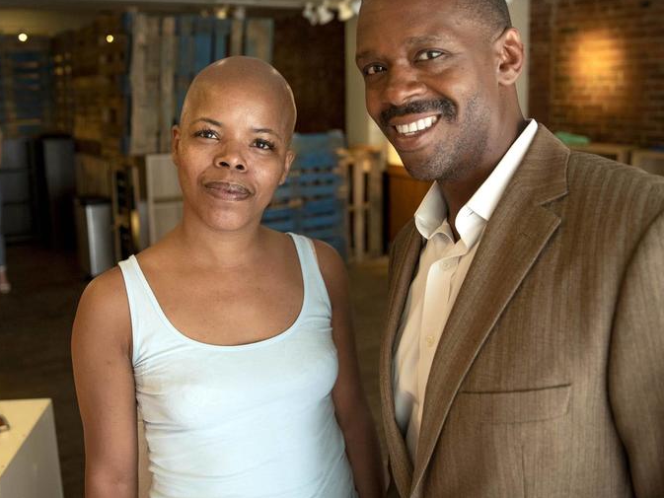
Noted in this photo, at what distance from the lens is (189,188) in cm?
159

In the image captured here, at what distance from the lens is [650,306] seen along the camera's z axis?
3.29 ft

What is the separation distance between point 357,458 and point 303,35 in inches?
395

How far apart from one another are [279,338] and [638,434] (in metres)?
0.76

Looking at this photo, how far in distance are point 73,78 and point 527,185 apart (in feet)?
25.8

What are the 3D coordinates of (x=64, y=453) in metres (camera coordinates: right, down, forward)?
(-1.40, 1.07, 3.74)

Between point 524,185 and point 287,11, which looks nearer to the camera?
point 524,185

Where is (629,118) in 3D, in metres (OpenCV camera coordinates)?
(2.88, -1.26, 7.17)

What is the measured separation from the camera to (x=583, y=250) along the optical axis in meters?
1.11

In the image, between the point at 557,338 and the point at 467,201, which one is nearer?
the point at 557,338

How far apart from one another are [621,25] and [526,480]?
6975 millimetres

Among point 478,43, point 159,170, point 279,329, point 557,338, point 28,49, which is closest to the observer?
point 557,338

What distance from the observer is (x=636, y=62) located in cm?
701

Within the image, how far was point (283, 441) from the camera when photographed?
5.11ft

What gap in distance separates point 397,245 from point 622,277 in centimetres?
70

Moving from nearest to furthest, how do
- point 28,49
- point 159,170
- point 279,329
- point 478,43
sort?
point 478,43
point 279,329
point 159,170
point 28,49

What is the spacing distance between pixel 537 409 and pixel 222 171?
0.81 meters

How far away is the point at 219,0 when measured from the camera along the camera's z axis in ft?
27.0

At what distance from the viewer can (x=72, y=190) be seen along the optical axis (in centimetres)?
918

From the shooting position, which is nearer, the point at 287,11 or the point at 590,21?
the point at 590,21

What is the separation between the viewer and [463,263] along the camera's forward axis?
1406mm

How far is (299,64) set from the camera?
1115 cm

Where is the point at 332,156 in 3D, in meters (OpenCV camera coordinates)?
(0.01, -0.93, 7.23)
